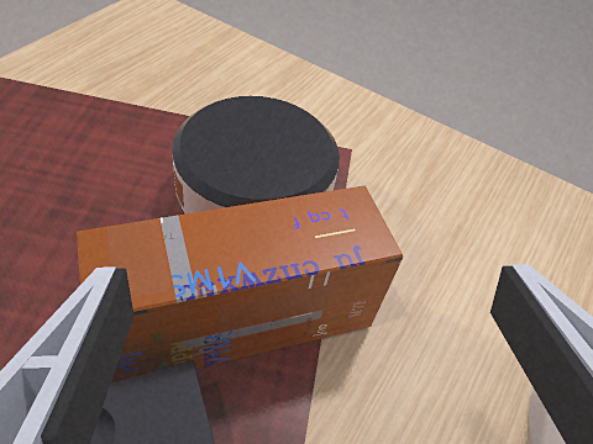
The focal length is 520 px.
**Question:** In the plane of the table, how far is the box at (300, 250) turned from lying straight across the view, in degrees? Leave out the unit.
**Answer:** 18

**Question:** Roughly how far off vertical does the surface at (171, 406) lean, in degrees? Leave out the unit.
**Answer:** 90

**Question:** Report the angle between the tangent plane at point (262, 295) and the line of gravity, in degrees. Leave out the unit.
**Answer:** 0

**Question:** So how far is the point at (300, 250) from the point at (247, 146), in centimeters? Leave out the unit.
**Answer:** 9

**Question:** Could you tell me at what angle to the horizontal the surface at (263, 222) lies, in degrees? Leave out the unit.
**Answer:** 0

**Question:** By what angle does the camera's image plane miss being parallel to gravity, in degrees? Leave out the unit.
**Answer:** 50

